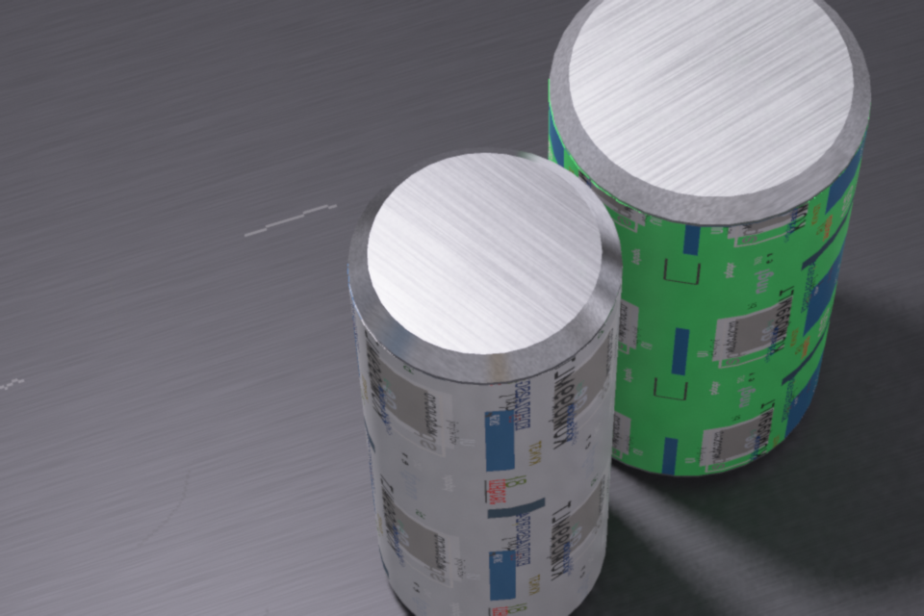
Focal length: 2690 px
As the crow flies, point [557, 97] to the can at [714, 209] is 41 mm.
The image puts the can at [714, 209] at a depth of 537 mm.
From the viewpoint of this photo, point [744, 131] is 543 mm away.
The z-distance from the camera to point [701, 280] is 556 mm.
